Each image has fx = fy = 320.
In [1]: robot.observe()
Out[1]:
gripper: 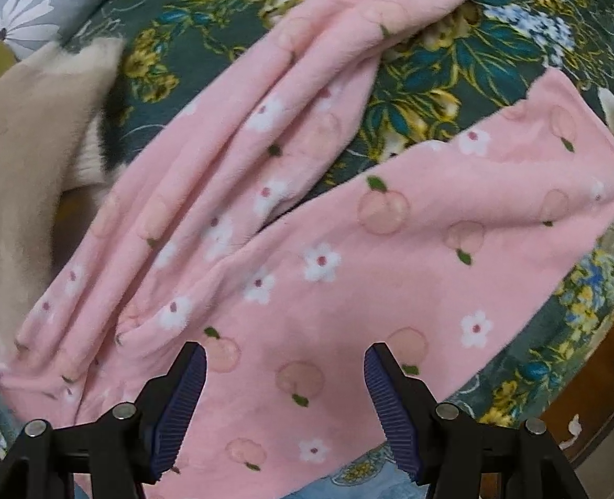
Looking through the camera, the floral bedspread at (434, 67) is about 26.0 cm away.
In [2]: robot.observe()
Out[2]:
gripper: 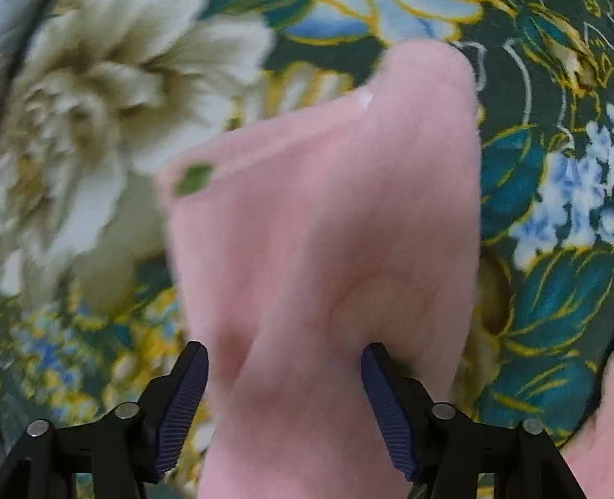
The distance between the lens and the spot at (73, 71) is 18.6 cm.
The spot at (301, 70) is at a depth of 16.4 cm.
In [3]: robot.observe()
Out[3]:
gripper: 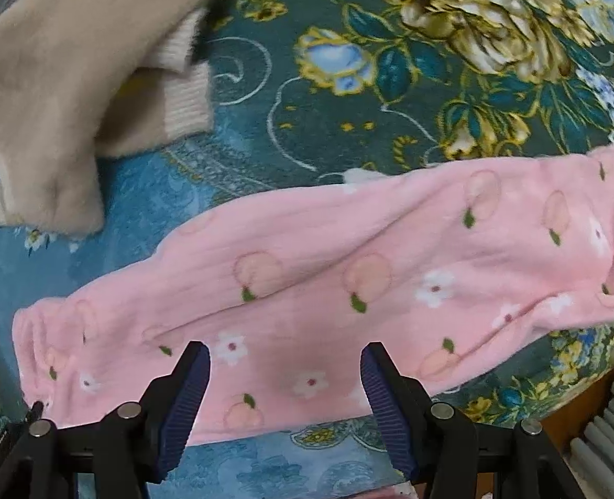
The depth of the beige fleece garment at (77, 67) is 20.2 cm.
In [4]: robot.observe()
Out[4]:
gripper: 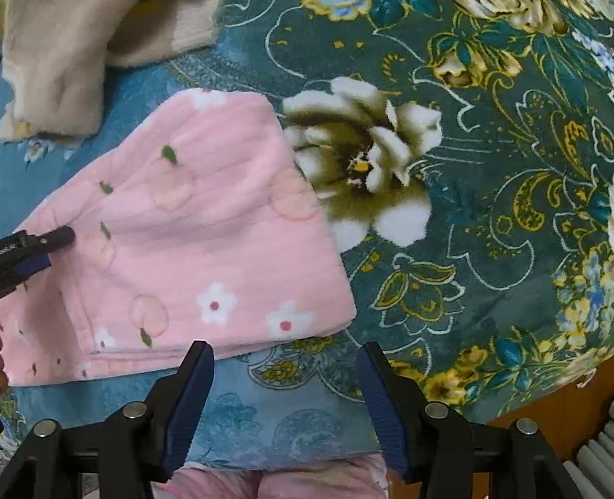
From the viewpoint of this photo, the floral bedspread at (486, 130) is 25.0 cm away.
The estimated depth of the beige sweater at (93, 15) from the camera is 21.2 cm.
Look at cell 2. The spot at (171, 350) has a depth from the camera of 18.7 cm.
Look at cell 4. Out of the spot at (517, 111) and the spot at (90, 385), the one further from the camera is the spot at (90, 385).
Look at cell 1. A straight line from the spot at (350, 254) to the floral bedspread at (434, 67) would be 20.0 cm long.
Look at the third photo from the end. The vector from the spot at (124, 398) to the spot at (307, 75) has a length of 25.4 cm.
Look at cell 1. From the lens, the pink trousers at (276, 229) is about 27.0 cm away.
